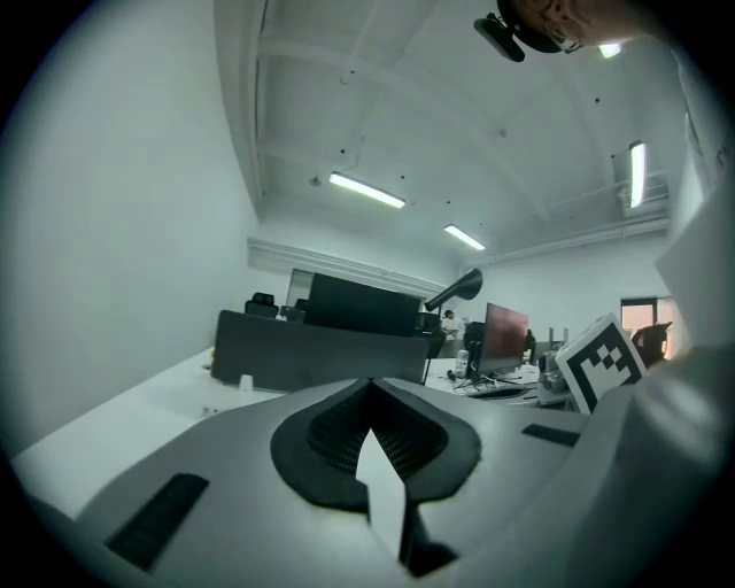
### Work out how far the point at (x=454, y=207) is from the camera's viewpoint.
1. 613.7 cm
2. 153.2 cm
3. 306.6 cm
3. 306.6 cm

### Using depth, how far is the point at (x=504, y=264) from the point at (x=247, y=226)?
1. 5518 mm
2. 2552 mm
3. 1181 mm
1. 5518 mm

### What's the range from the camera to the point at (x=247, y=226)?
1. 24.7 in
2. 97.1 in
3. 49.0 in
2. 97.1 in

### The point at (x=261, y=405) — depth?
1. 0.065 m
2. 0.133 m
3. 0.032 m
1. 0.065 m

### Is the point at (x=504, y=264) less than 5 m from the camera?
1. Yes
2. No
1. Yes

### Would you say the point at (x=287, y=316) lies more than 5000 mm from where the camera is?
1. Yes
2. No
2. No

